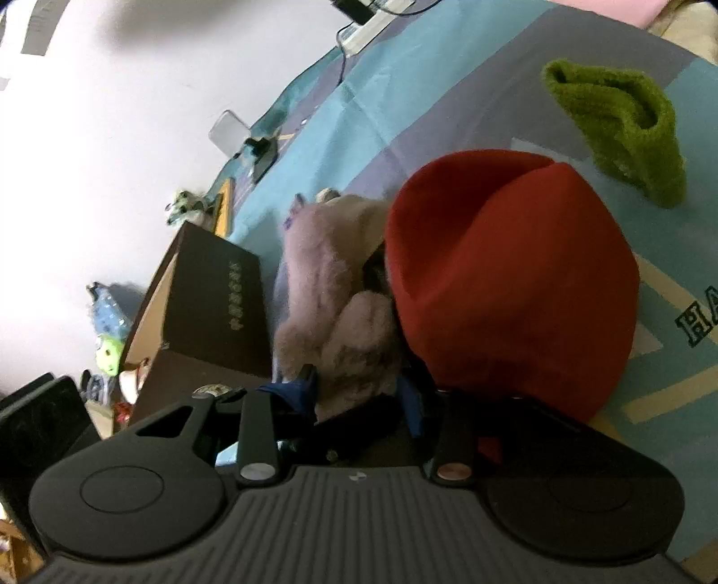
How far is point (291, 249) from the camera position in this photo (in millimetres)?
170

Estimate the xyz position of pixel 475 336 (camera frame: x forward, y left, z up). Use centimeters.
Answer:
(9.5, -3.4, -1.2)

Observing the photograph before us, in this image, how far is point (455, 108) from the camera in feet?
0.792

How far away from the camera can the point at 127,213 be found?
0.659 m

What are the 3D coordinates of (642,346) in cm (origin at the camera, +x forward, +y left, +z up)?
(10.2, -11.9, -2.2)

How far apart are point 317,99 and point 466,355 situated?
0.548m

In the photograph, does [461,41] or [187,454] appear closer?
[187,454]

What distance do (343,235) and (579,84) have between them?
0.134 meters

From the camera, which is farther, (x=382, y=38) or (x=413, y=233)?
(x=382, y=38)

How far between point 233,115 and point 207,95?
0.116m

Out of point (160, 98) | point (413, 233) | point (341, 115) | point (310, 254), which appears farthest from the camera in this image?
point (160, 98)

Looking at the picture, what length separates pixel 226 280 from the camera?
329 millimetres

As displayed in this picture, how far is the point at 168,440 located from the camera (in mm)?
64

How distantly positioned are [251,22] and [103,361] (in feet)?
2.804

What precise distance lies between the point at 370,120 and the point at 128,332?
817 mm

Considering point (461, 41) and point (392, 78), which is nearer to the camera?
point (461, 41)

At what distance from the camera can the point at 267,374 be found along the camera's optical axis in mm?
281

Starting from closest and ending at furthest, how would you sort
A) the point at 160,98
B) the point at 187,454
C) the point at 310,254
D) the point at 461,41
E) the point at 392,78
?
1. the point at 187,454
2. the point at 310,254
3. the point at 461,41
4. the point at 392,78
5. the point at 160,98

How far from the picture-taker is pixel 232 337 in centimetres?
28.1

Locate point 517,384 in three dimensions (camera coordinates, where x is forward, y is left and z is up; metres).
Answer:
(0.094, -0.049, -0.028)

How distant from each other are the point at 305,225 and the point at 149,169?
0.669 meters

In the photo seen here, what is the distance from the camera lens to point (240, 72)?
512mm

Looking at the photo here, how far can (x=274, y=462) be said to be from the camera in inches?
2.51
